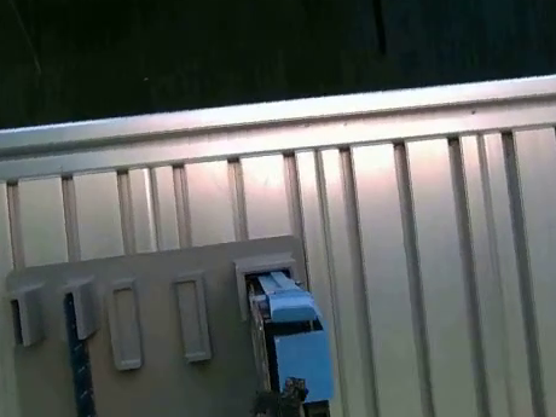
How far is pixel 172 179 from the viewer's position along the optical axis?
33.3cm

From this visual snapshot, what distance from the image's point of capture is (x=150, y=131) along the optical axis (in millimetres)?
331

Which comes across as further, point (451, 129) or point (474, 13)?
point (474, 13)

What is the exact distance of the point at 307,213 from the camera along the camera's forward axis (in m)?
0.34

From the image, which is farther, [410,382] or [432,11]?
[432,11]

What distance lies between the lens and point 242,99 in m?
1.14

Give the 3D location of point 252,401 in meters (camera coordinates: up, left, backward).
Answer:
(-0.132, 0.018, -0.324)

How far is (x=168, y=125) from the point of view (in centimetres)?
33.2

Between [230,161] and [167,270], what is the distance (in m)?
0.09

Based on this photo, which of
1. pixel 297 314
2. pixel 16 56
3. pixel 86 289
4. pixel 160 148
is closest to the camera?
pixel 297 314

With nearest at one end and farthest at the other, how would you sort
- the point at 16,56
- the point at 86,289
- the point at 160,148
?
the point at 86,289
the point at 160,148
the point at 16,56

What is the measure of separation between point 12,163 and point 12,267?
7.3 cm

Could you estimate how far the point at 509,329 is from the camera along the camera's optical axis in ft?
1.15

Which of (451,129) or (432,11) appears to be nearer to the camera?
(451,129)

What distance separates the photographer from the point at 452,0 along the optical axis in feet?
3.97

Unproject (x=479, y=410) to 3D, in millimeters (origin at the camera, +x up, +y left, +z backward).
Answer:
(-144, -143, -347)

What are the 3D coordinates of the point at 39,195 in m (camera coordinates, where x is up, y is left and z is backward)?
(0.009, 0.168, -0.324)

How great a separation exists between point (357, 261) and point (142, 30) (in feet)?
3.25

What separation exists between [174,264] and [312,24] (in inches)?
38.72

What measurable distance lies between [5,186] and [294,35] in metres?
0.96

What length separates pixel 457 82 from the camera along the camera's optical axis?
1.20m

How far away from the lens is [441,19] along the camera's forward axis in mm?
1203

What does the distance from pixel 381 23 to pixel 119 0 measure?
0.64 meters
